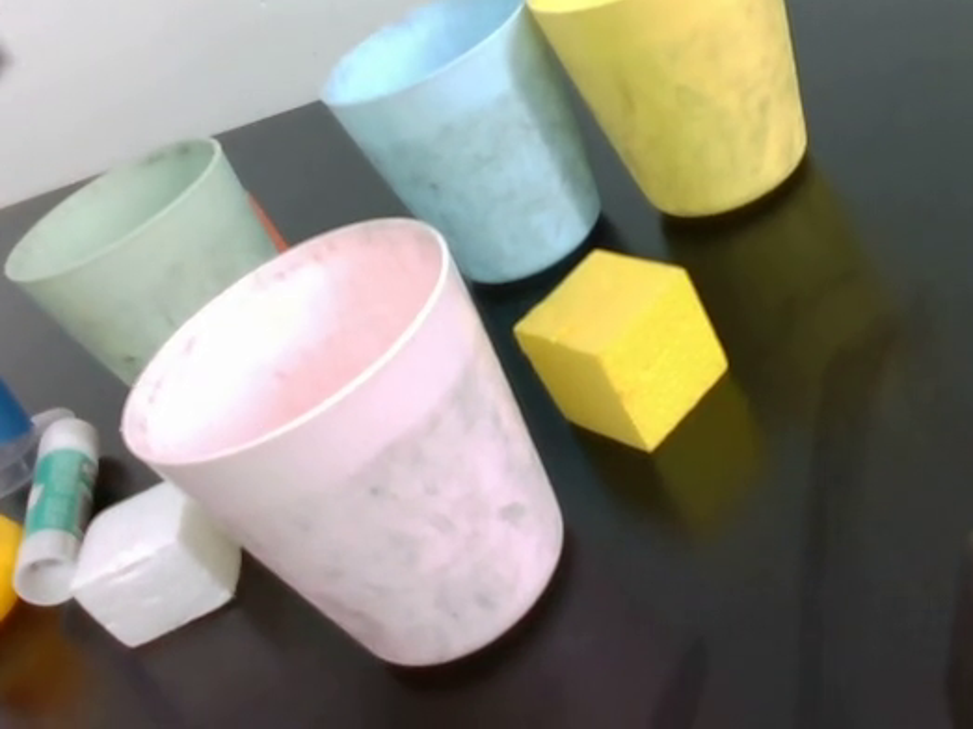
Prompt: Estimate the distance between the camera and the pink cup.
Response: In camera coordinates, the pink cup has a depth of 21.3 cm.

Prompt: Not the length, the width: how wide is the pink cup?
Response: A grasp on the pink cup requires a jaw opening of about 6.7 cm.

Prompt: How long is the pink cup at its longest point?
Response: End to end, the pink cup spans about 10.5 cm.

